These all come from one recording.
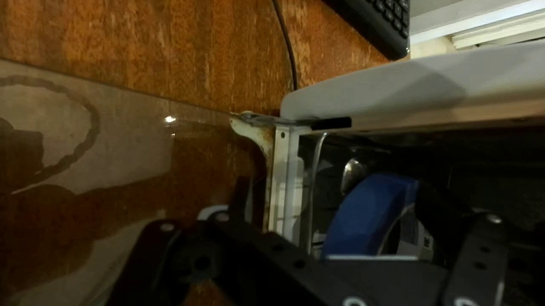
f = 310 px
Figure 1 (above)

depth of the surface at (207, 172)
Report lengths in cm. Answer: 21.8
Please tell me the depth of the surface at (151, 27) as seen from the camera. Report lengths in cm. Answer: 19.4
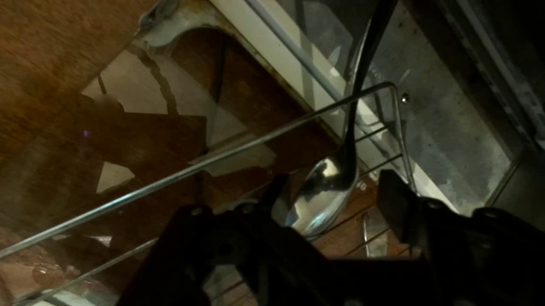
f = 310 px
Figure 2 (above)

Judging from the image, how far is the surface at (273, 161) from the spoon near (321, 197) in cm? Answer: 4.9
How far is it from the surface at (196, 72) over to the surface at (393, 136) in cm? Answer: 13.5
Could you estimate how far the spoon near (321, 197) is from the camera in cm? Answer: 17.7
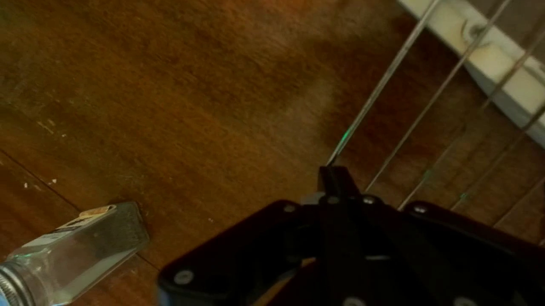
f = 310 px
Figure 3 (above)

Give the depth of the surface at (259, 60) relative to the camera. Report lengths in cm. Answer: 21.1
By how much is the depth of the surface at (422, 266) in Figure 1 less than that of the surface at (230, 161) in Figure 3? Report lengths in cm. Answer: 14.5
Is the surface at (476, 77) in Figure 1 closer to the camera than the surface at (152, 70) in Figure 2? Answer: Yes
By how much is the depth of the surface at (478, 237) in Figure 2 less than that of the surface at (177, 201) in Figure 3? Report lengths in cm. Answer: 14.7
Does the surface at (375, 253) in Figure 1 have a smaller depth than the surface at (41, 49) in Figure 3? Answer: Yes
